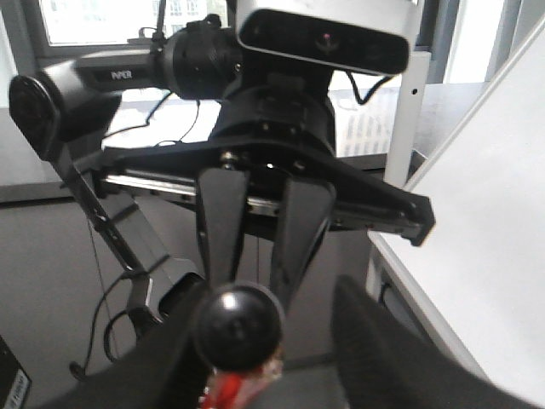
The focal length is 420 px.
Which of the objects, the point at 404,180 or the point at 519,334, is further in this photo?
the point at 404,180

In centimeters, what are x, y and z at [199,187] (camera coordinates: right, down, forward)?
(-3.1, -0.3, 16.7)

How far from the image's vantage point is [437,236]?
60.7 cm

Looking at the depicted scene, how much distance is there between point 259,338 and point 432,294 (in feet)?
1.83

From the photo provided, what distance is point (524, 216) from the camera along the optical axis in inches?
19.76

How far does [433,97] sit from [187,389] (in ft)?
4.61

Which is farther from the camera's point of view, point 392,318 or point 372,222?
point 372,222

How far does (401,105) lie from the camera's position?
2.051ft

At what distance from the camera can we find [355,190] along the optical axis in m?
0.19

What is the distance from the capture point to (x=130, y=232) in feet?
1.59

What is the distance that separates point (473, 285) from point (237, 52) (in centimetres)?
41.5

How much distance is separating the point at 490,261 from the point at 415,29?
435 millimetres

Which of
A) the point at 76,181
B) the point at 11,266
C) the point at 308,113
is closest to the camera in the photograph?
the point at 308,113

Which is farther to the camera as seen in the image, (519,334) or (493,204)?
(493,204)

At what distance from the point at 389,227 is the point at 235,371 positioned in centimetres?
14.6

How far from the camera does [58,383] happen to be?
116.4 cm

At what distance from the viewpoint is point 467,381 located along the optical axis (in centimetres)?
6.9

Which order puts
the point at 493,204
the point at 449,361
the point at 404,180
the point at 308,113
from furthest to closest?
the point at 404,180 → the point at 493,204 → the point at 308,113 → the point at 449,361

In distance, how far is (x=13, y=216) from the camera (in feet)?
2.94

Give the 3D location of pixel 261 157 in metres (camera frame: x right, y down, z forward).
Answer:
(-0.006, -0.017, 0.180)

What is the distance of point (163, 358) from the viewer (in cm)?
7.6

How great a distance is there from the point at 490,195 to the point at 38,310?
40.35 inches

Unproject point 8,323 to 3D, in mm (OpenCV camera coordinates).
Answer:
(-660, 314, 1035)
